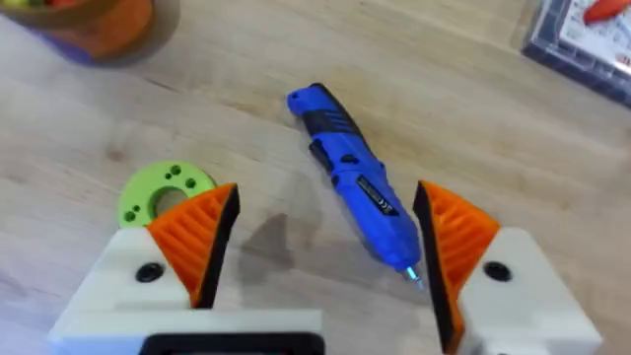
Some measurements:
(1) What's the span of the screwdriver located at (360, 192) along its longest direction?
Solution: 220 millimetres.
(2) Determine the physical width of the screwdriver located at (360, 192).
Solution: 53 millimetres.
